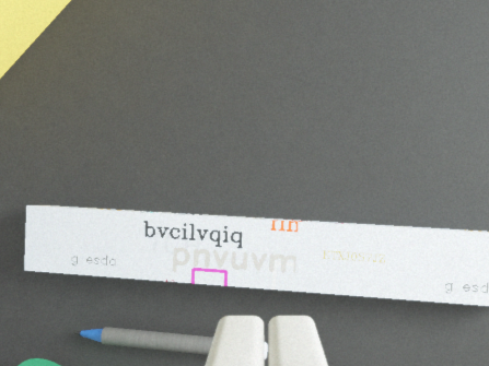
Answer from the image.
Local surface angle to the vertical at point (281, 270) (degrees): 90
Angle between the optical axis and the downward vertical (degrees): 11
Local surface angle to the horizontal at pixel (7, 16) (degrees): 90
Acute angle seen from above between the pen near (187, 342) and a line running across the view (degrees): 3
